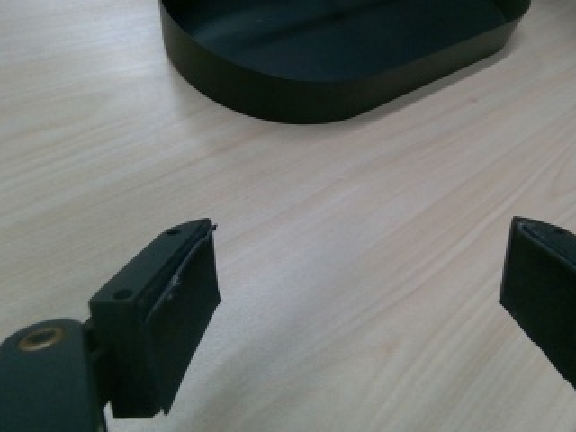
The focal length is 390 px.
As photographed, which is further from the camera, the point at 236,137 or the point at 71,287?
the point at 236,137

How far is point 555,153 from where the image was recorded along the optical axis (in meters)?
0.23

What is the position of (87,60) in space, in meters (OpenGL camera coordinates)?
(-0.107, 0.084, -0.219)

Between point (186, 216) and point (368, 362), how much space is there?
98mm

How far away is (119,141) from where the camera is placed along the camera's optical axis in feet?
0.64

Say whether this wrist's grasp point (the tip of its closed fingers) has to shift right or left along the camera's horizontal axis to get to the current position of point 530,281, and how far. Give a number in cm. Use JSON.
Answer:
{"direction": "right", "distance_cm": 3.4}

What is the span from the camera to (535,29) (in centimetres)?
32.0

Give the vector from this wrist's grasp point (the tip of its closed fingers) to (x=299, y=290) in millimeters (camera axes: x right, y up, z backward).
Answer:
(-14, -24, -52)

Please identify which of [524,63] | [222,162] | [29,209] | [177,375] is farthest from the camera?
[524,63]

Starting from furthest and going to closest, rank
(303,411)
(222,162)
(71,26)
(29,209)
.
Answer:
1. (71,26)
2. (222,162)
3. (29,209)
4. (303,411)

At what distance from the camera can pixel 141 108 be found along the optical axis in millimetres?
206

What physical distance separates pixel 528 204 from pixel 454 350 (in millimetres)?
103

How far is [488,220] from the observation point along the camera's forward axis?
0.20m

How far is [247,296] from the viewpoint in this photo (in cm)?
16.0

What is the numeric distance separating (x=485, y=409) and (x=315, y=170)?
129 millimetres

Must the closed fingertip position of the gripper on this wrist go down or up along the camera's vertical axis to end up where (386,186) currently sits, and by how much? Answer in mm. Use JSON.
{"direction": "up", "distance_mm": 23}

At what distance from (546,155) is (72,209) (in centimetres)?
26.2

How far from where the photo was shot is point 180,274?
8.0cm

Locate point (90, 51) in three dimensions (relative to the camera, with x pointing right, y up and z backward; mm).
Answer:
(-107, 90, -224)

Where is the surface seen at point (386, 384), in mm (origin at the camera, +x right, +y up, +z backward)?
(38, -65, -147)

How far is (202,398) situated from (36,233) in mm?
93

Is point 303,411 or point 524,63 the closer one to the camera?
point 303,411

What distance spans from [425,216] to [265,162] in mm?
85

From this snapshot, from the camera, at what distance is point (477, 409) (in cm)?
14.5

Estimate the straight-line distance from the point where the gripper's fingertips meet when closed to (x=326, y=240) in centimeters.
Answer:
6.7

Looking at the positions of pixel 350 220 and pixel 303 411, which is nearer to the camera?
pixel 303 411

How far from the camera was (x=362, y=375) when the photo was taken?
14.8 cm
